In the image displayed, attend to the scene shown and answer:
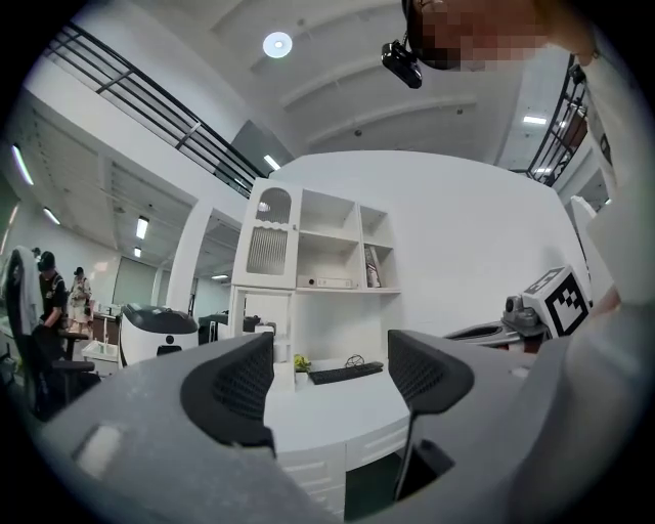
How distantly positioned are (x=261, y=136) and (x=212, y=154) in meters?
1.66

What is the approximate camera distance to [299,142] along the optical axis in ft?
11.99

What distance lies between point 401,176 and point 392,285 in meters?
1.05

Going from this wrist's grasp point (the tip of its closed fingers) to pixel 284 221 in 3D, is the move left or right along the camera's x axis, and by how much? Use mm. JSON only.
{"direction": "left", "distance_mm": 251}

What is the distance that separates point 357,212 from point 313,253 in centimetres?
42.1

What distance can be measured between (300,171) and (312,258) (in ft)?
5.97

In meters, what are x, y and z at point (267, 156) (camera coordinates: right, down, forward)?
(-1.503, -2.548, 3.232)

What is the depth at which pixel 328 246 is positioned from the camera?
1.01 metres

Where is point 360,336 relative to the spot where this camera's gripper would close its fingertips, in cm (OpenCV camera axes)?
(24.9, 56.6, 104.5)

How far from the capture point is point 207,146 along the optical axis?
1706 millimetres

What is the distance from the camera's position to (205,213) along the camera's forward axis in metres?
1.59

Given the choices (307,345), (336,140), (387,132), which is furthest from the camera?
(336,140)

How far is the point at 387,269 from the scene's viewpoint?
1.06 m

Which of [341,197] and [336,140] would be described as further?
[336,140]

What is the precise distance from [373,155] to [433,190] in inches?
36.50

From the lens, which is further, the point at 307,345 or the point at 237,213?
the point at 237,213

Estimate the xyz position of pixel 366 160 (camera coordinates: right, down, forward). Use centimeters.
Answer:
(45.0, -118.0, 161.8)

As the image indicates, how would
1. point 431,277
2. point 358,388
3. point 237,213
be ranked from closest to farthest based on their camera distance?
point 358,388 → point 431,277 → point 237,213

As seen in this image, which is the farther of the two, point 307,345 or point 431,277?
point 307,345

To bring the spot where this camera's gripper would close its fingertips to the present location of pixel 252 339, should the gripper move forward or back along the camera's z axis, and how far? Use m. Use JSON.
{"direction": "back", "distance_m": 0.037}

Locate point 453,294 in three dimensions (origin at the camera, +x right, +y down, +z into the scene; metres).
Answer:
(0.769, 0.214, 0.787)

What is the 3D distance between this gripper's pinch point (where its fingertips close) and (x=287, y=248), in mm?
703

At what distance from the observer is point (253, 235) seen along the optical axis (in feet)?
2.38

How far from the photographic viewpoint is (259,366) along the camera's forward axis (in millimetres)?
69

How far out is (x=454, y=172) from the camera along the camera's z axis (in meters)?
1.06

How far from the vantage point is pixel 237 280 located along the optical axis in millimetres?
637

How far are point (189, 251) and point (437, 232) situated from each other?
2.39 m
